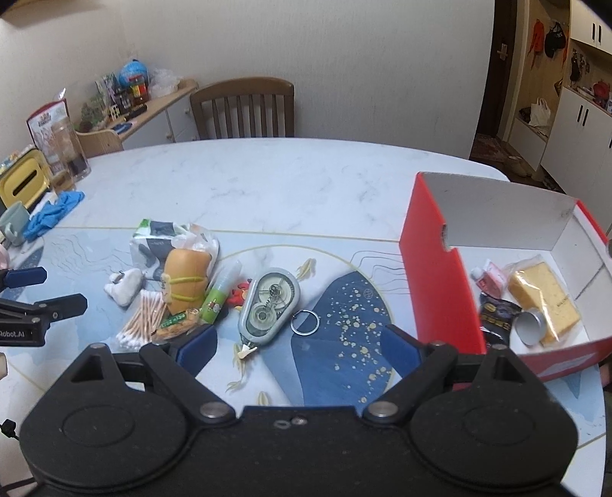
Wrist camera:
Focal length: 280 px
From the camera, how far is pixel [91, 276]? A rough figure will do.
34 cm
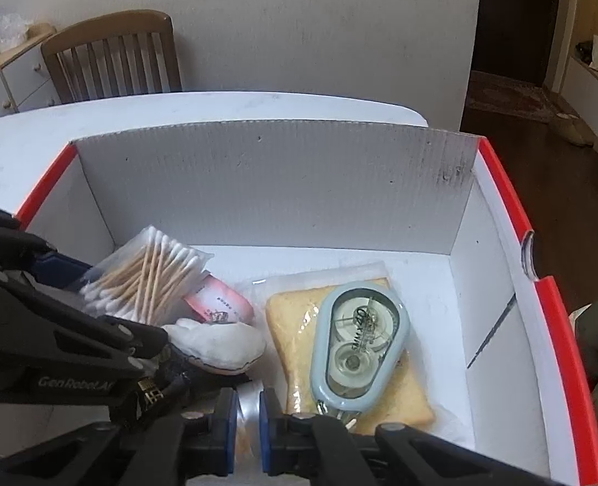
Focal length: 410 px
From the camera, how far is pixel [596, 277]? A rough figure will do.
127 cm
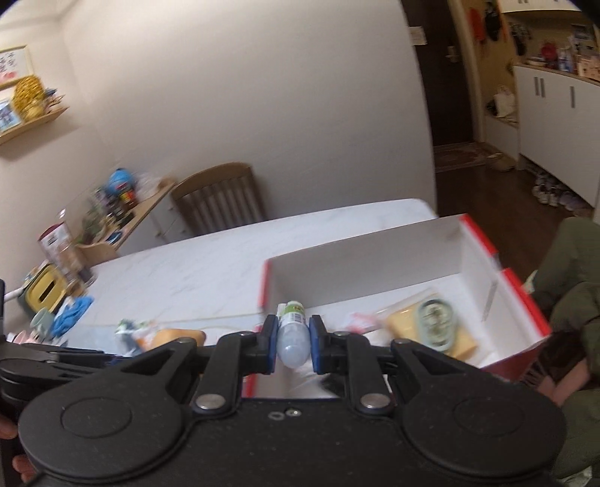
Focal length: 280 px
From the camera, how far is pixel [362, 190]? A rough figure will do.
130 cm
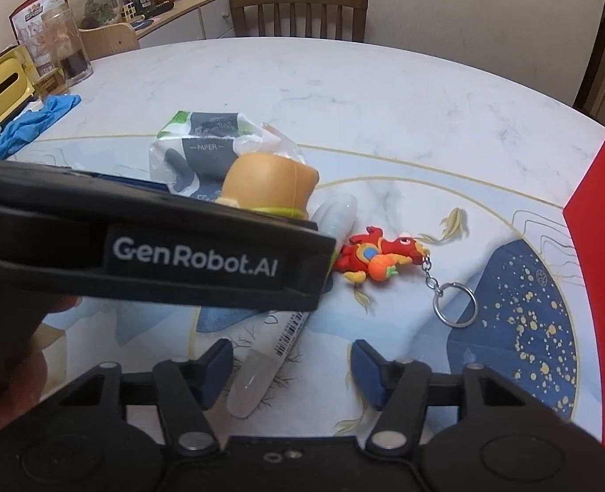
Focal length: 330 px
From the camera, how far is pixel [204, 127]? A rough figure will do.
21 cm
